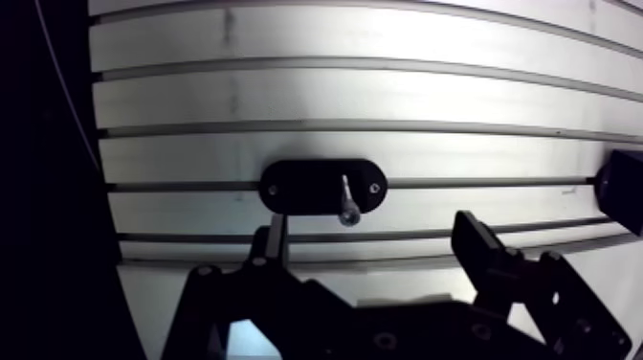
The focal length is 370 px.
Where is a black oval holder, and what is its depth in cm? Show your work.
Position in the image: (306, 182)
Edge pixels: (257, 186), (388, 186)
Span in pixels = 388 - 257 = 131 px
Real span ≈ 10.5 cm
Distance = focal length × real span / span in pixels = 370 × 10.5 / 131 = 29.7 cm
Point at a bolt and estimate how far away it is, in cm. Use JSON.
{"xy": [347, 203], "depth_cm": 26.2}
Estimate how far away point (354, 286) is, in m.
0.325
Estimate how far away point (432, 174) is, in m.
0.304
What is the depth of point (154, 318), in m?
0.332
